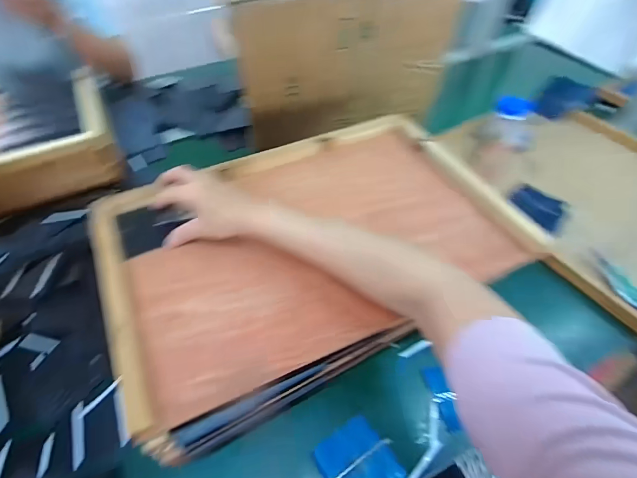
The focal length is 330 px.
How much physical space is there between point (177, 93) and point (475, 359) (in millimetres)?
907

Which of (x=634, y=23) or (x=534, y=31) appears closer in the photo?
(x=634, y=23)

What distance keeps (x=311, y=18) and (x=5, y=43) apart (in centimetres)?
74.6

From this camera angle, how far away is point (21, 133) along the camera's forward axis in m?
0.638

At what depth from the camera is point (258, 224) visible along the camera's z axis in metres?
0.366

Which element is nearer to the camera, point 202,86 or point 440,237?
point 440,237

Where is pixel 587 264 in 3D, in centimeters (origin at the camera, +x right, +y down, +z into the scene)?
(40.2, 4.1, 53.6)

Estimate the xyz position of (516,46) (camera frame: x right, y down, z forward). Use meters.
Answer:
(0.630, -0.616, 1.177)

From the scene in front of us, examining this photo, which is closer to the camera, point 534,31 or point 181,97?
point 181,97

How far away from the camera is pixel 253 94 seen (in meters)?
0.651

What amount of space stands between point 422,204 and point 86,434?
0.506 metres

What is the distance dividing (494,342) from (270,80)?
589mm

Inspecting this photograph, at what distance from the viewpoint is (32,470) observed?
0.321m

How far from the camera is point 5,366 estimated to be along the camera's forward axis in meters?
0.382

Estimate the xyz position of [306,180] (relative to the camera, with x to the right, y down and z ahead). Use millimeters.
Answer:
(-20, -84, 489)

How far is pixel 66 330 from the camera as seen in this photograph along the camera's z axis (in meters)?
0.425

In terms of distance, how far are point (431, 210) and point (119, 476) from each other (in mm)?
482

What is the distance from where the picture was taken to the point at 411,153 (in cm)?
50.1

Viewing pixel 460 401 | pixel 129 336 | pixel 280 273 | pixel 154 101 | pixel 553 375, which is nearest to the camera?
pixel 553 375

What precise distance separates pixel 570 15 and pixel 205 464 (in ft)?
4.544

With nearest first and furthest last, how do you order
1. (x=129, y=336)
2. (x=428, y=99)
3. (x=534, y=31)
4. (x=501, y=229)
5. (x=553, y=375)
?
(x=553, y=375) → (x=129, y=336) → (x=501, y=229) → (x=428, y=99) → (x=534, y=31)

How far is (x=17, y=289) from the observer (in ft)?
1.428

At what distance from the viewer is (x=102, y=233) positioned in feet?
1.215
